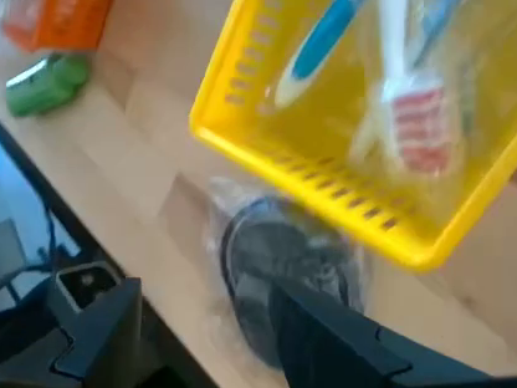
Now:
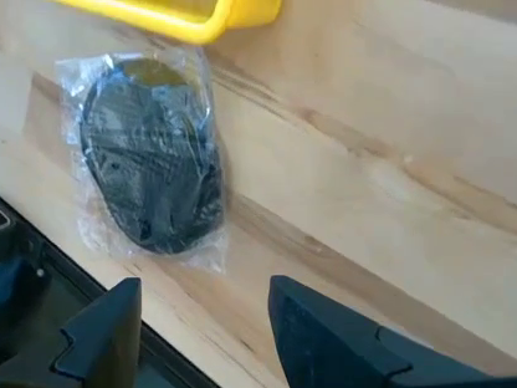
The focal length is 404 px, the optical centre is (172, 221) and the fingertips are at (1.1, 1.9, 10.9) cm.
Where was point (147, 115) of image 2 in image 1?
[299, 255]
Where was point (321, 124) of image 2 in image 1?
[478, 312]
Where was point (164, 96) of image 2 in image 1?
[322, 248]
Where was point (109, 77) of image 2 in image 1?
[263, 208]
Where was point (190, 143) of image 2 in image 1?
[340, 295]
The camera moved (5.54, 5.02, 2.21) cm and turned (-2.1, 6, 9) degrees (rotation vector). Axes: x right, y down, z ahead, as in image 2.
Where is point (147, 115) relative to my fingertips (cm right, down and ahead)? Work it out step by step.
Same point in image 1: (299, 255)
Lens distortion: small
With the camera's turn undone = (299, 255) rotated by (2.1, -6, -9) degrees = (256, 223)
Disparity in x = 256 − 147 = 109 px
Pixels from centre = 256 − 172 = 84 px
Depth = (focal length × move right − pixels from centre × move ahead) ÷ disparity = (404 × 5.54 − 84 × 2.21) ÷ 109 = (2238.16 − 185.64) ÷ 109 = 2052.52 ÷ 109 = 18.8 cm
Right of the camera = (x − centre x) × depth ÷ focal length = (147 − 172) × 18.8 ÷ 404 = -1.2 cm
Down from the camera = (y − centre y) × depth ÷ focal length = (115 − 221) × 18.8 ÷ 404 = -4.9 cm
Offset = (right, down, depth) − fingertips = (-1.2, -4.9, 18.8) − (1.1, 1.9, 10.9) = (-2.3, -6.8, 7.9) cm
Between the fingers? no
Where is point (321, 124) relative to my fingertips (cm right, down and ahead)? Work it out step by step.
Same point in image 1: (478, 312)
Lens distortion: small
With the camera's turn undone = (478, 312) rotated by (2.1, -6, -9) degrees = (423, 249)
Disparity in y = 249 − 124 = 125 px
Pixels from centre = 249 − 221 = 28 px
Depth = (focal length × move down − pixels from centre × move ahead) ÷ disparity = (404 × 5.02 − 28 × 2.21) ÷ 125 = (2028.08 − 61.88) ÷ 125 = 1966.2 ÷ 125 = 15.7 cm
Right of the camera = (x − centre x) × depth ÷ focal length = (321 − 172) × 15.7 ÷ 404 = 5.8 cm
Down from the camera = (y − centre y) × depth ÷ focal length = (124 − 221) × 15.7 ÷ 404 = -3.8 cm
Offset = (right, down, depth) − fingertips = (5.8, -3.8, 15.7) − (1.1, 1.9, 10.9) = (4.7, -5.7, 4.8) cm
Between the fingers? no
